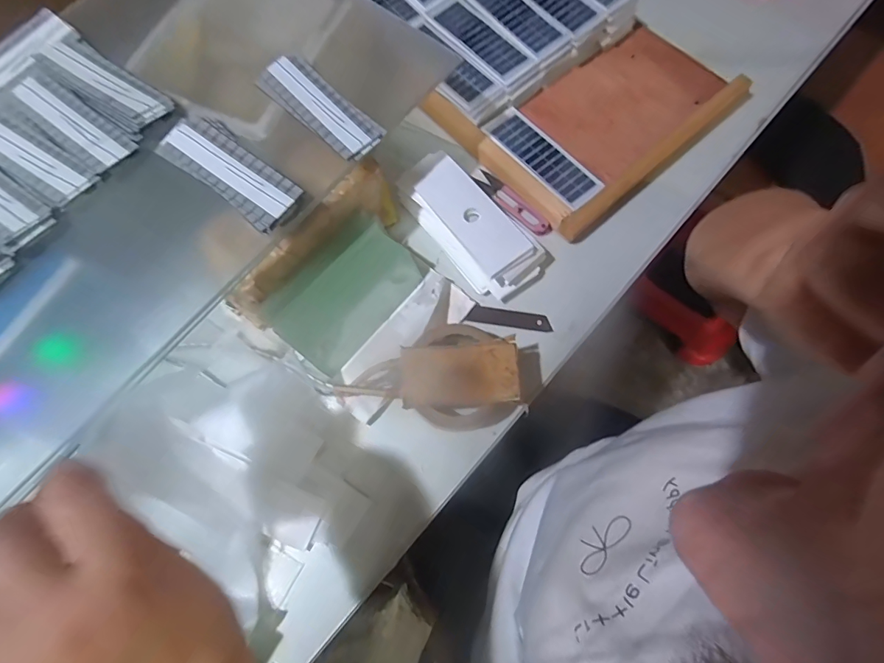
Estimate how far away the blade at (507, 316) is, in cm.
43.9
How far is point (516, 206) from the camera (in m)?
0.472
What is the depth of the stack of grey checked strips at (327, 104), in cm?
39.0
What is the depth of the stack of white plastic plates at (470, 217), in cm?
44.9
